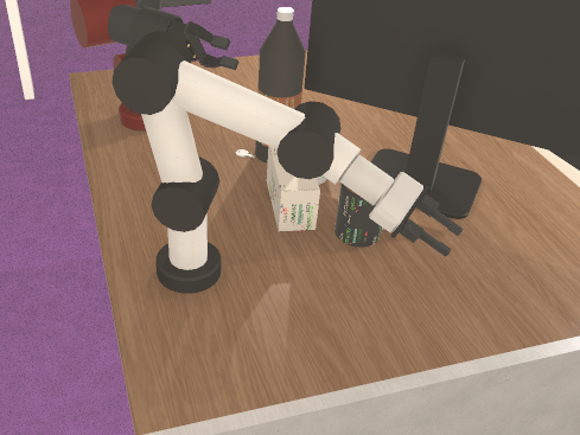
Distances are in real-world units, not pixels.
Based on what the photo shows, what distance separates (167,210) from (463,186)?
2.116 feet

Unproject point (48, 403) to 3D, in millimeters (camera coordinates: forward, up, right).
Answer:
(1803, -521, -676)

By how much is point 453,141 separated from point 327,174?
2.042 feet

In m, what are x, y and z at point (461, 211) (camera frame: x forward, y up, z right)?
(1.277, 0.011, 0.323)

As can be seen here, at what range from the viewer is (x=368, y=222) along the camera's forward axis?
1.146 m

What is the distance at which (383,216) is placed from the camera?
94.0 cm

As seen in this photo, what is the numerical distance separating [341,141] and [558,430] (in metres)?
0.534

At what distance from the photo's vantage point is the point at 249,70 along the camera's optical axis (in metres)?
1.723

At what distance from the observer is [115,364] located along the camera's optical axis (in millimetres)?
1930

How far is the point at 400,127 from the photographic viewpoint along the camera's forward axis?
60.48 inches

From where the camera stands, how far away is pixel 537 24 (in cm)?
110.4

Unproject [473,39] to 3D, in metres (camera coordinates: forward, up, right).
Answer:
(1.157, 0.303, 0.312)

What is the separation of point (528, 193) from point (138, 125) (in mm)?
825

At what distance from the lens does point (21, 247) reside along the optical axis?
2306 millimetres

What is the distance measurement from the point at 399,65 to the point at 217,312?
0.566 meters

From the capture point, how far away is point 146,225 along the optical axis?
119.2 cm

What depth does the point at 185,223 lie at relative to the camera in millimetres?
980
